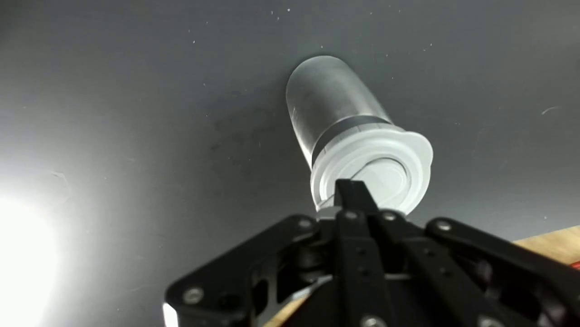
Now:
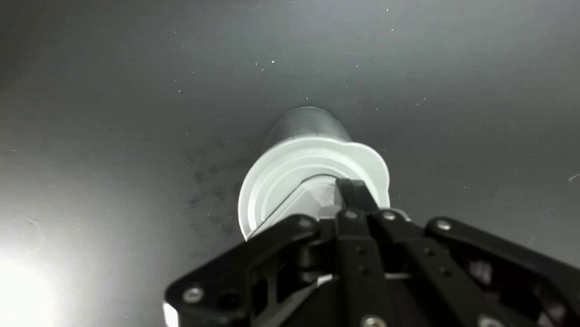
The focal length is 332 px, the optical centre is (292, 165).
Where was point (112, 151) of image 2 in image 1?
[128, 105]
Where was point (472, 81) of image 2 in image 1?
[477, 28]
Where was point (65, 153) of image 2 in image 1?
[80, 108]
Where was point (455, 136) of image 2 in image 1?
[454, 79]
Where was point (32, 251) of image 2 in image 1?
[60, 200]
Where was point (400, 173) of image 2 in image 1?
[403, 115]
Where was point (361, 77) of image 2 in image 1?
[374, 24]
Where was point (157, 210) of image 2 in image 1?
[178, 158]
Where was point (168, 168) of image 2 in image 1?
[187, 119]
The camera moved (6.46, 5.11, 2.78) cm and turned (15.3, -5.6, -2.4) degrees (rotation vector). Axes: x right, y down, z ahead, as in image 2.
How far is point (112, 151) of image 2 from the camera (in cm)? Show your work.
Match in image 1: (128, 105)
Lens distortion: small
With the camera's turn undone = (128, 105) rotated by (-15.3, 5.6, 2.4) degrees = (169, 189)
Parallax in x = 169 - 112 = 57 px
Pixels from centre = 169 - 292 = -123 px
Depth = (focal length * move right - pixels from centre * move ahead) / parallax = (332 * 6.46 - (-123) * 2.78) / 57 = (2144.72 - (-341.94)) / 57 = 2486.66 / 57 = 43.6 cm
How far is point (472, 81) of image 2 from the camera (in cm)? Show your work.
Match in image 1: (477, 28)
Lens distortion: small
With the camera's turn undone = (477, 28) rotated by (-15.3, 5.6, 2.4) degrees = (511, 127)
Parallax in y = 127 - 81 = 46 px
Pixels from centre = 127 - 165 = -38 px
Depth = (focal length * move down - pixels from centre * move ahead) / parallax = (332 * 5.11 - (-38) * 2.78) / 46 = (1696.52 - (-105.64)) / 46 = 1802.16 / 46 = 39.2 cm
